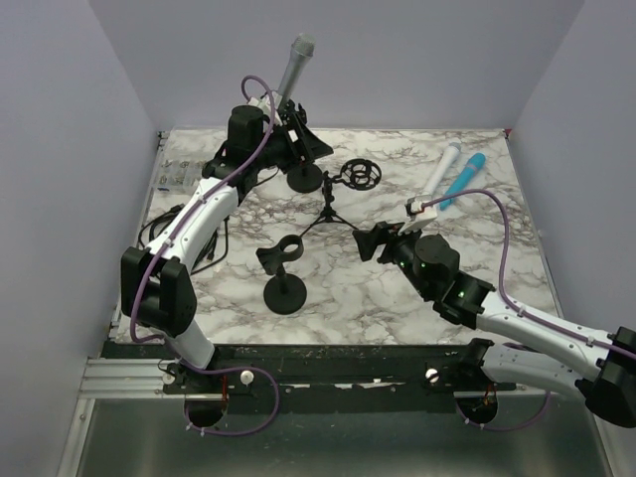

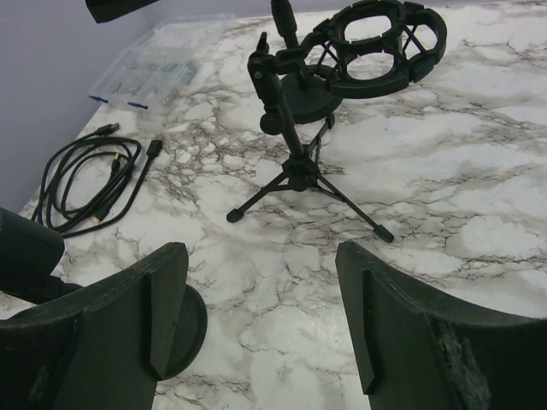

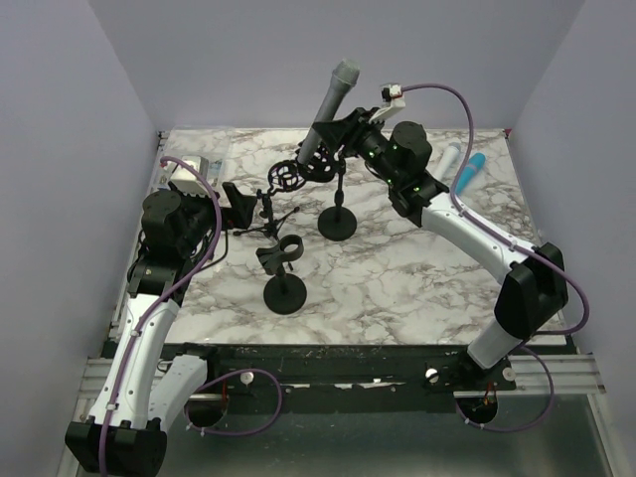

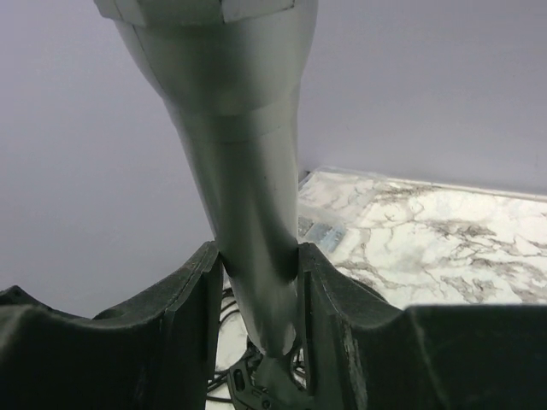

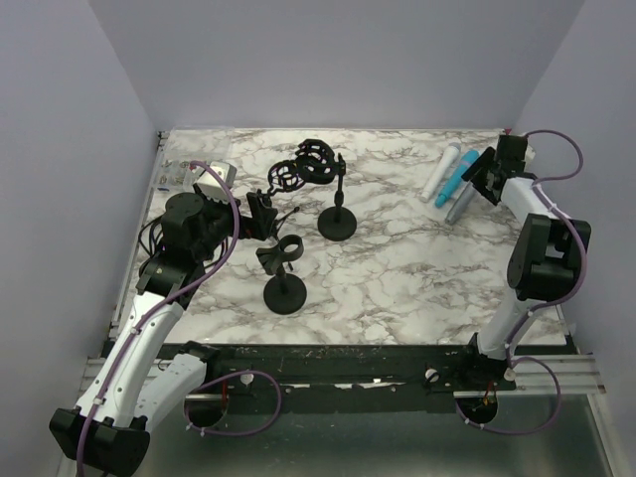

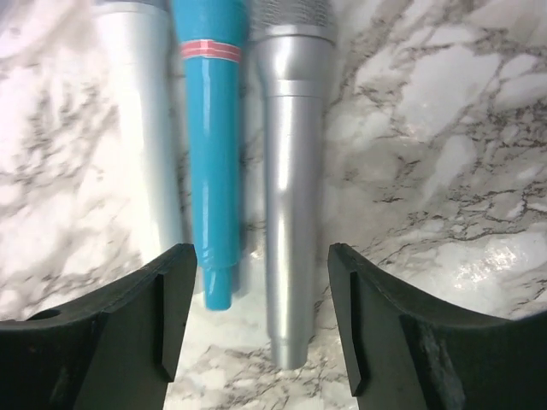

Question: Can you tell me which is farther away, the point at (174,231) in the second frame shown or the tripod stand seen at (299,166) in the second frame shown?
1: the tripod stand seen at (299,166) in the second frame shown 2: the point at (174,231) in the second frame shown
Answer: 2: the point at (174,231) in the second frame shown

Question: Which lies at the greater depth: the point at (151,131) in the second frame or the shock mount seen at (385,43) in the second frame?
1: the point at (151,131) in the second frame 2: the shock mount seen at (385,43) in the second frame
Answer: 1: the point at (151,131) in the second frame

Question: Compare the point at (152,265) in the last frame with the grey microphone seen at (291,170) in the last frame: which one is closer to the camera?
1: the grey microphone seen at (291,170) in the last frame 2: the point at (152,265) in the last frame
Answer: 2: the point at (152,265) in the last frame

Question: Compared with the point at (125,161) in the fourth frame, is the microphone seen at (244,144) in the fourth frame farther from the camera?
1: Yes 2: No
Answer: 2: No

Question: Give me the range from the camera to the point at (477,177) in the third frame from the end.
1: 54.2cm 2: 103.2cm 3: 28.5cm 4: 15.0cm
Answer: 1: 54.2cm

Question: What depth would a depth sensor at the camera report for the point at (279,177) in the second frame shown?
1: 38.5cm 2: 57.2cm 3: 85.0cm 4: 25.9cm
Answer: 1: 38.5cm

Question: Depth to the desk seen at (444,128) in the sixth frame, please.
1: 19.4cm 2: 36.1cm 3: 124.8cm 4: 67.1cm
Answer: 1: 19.4cm

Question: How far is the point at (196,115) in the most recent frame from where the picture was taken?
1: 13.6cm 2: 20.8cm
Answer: 2: 20.8cm

